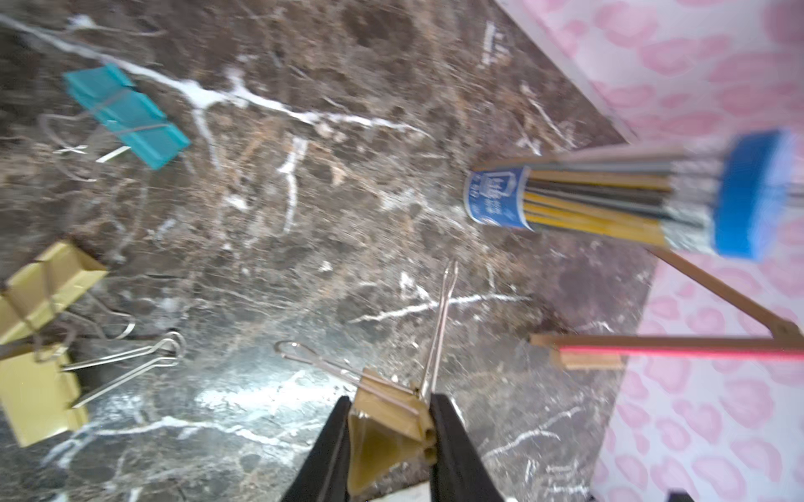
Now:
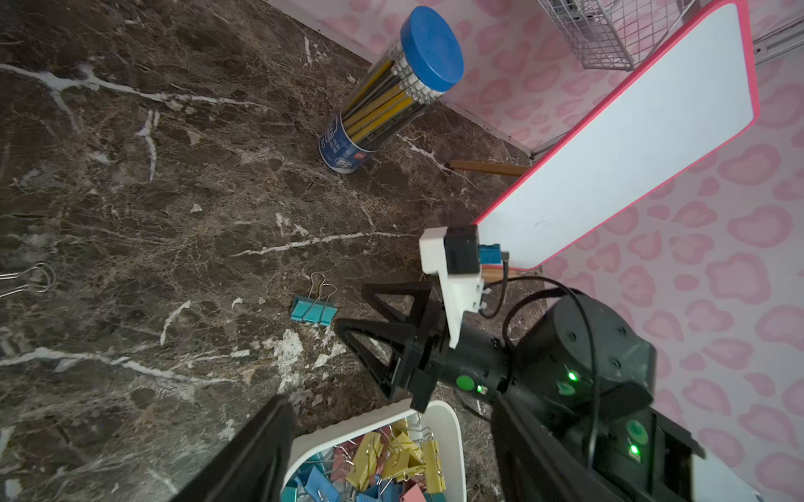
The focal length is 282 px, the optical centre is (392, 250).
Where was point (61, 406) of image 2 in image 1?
[182, 470]
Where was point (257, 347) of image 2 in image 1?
hidden
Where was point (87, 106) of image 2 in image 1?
[230, 131]
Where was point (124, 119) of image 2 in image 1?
[267, 150]
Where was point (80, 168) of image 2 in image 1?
[216, 217]
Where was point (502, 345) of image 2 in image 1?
moved
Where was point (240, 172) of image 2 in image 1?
[377, 221]
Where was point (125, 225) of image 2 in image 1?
[254, 287]
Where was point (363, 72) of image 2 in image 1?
[540, 81]
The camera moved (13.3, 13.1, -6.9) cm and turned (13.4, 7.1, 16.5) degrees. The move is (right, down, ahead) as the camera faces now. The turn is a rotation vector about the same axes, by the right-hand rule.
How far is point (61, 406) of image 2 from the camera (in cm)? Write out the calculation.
Same point in image 1: (182, 470)
Lens distortion: small, but non-square pixels can throw off triangulation
Depth ≈ 22.1 cm
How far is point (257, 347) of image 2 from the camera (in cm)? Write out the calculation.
Same point in image 1: hidden, so can't triangulate
Depth ≈ 30.9 cm
